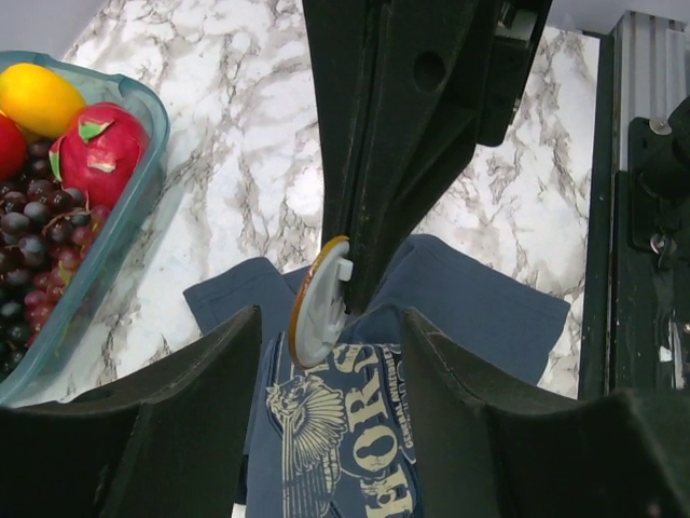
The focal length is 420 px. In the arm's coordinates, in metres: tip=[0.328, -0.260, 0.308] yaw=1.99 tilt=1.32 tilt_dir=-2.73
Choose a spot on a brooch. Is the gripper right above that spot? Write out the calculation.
Brooch: at (320, 304)
Where the gripper would land: (329, 317)
Gap right in the image ≈ -0.002 m
Gap up in the image ≈ -0.004 m
Image right, in the arm's axes = (cos(yaw), sin(yaw)) = (cos(1.99), sin(1.99)) = (-0.407, 0.913)
Image up, in the arm's axes = (-sin(yaw), cos(yaw)) = (-0.913, -0.407)
Move = gap right · image right + gap up · image up = -0.002 · (-0.407, 0.913) + (-0.004) · (-0.913, -0.407) = (0.004, 0.000) m
Goal = tip + move = (0.328, -0.260) + (0.004, 0.000) = (0.332, -0.260) m
Distance to move = √(0.004² + 0.000²) = 0.004 m
Lined up (within 0.02 m)? 0.004 < 0.02, so yes
